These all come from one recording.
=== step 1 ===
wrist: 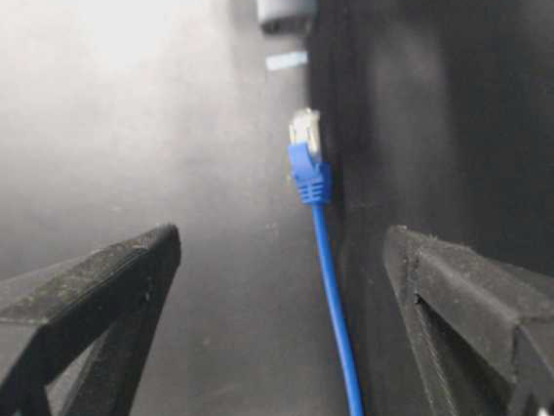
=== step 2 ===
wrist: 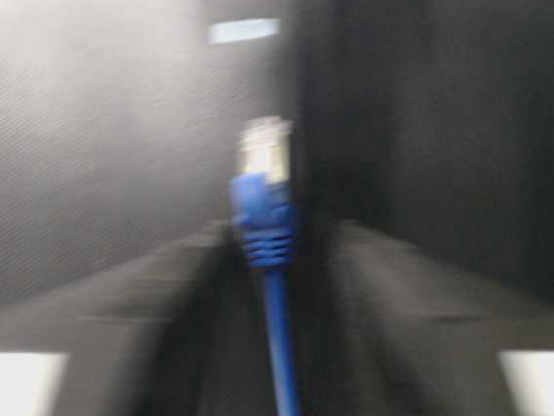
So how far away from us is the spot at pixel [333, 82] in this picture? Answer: 0.166 m
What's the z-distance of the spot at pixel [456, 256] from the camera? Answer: 0.155 m
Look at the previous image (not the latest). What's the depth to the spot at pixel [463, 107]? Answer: 0.242 m
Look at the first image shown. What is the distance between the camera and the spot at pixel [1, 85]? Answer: 0.284 m
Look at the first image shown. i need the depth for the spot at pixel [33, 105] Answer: 0.278 m
